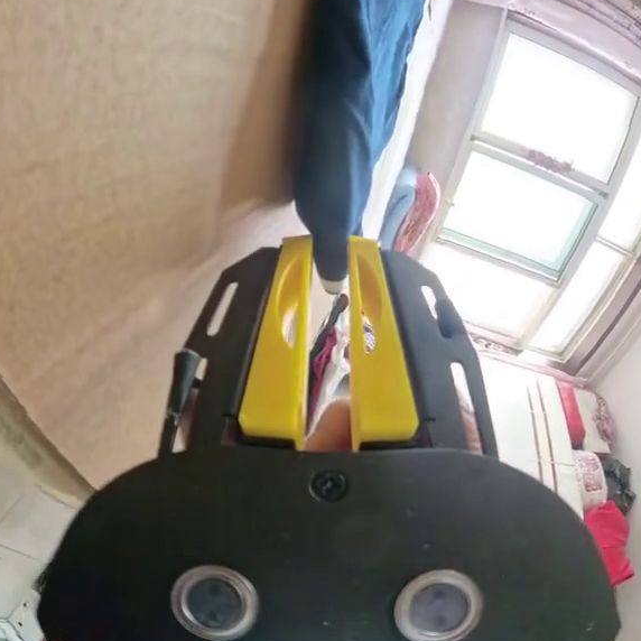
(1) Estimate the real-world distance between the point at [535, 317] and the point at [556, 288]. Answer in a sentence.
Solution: The distance of the point at [535, 317] from the point at [556, 288] is about 0.56 metres.
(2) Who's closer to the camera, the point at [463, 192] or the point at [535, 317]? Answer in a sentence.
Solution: Looking at the point at [463, 192] and the point at [535, 317], what sits nearer the lens is the point at [463, 192].
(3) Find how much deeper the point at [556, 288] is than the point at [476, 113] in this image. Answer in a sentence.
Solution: Relative to the camera, the point at [556, 288] is deeper than the point at [476, 113] by 0.95 metres.
